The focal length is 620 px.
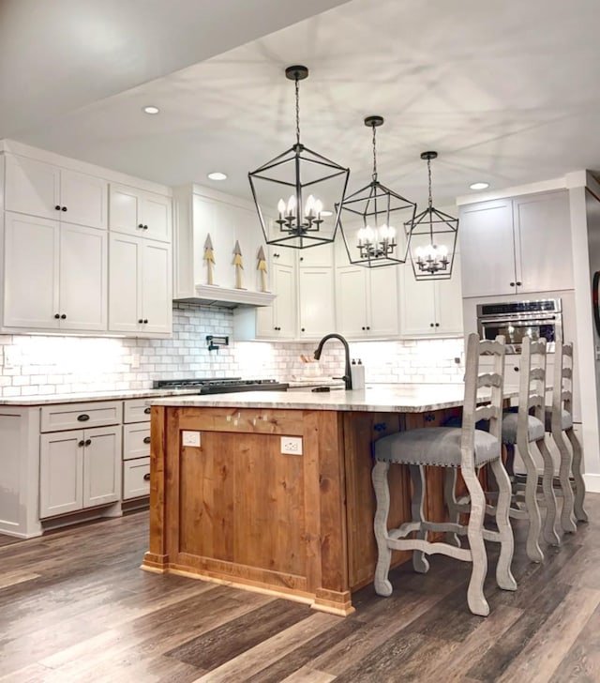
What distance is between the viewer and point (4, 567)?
3.27m

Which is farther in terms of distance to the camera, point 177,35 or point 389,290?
point 389,290

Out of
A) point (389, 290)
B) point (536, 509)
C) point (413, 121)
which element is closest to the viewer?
point (536, 509)

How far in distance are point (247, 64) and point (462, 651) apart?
2.86 m

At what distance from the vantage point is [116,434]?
4398 mm

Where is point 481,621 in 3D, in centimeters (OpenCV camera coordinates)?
(71, 109, 240)

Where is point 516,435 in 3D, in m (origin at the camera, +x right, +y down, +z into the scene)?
(1.19, 0.52, 3.39)

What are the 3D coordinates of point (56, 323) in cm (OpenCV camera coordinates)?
(-174, -13, 442)

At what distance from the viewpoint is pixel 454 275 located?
6.02 metres

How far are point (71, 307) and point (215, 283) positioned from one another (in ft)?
4.43

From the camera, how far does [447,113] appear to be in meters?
3.87

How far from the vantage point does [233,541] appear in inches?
115

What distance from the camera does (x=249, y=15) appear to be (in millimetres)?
2340

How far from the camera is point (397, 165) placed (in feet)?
15.9

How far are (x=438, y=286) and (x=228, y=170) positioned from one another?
240cm

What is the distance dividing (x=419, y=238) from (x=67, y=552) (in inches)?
170

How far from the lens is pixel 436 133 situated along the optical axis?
4188mm

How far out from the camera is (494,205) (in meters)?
5.59

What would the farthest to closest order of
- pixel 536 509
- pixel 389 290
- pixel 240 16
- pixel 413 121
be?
pixel 389 290 → pixel 413 121 → pixel 536 509 → pixel 240 16

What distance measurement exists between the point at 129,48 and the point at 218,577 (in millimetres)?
2400

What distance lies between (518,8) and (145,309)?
347 centimetres

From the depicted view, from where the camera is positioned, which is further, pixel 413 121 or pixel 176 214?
pixel 176 214

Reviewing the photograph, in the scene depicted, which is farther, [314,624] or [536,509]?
[536,509]
